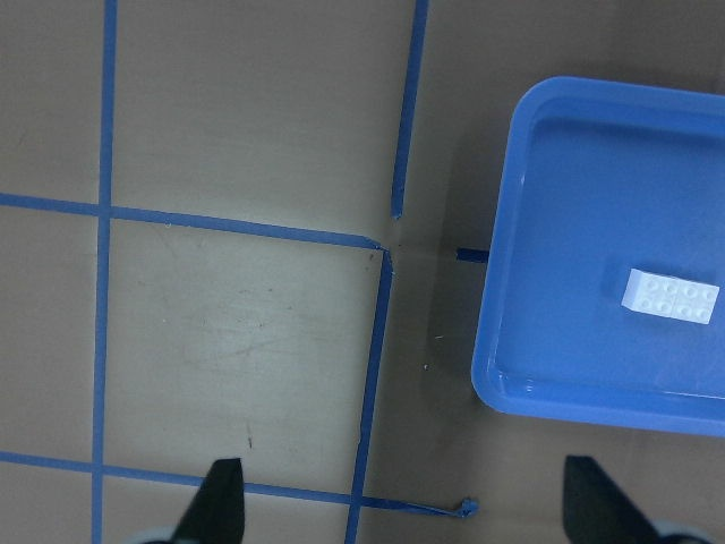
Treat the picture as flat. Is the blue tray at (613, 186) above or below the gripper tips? In the picture, the blue tray at (613, 186) is above the gripper tips.
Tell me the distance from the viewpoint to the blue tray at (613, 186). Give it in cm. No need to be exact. Approximately 43 cm.
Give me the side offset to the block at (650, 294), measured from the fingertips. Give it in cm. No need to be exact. For the block at (650, 294): 22 cm to the right.
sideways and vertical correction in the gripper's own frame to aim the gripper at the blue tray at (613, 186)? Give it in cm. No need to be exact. To line the gripper up with the blue tray at (613, 186) in its own frame, it should move 19 cm to the right and 10 cm up.
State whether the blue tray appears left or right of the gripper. Right, that's it.
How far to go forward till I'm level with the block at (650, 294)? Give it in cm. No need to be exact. Estimated 26 cm.
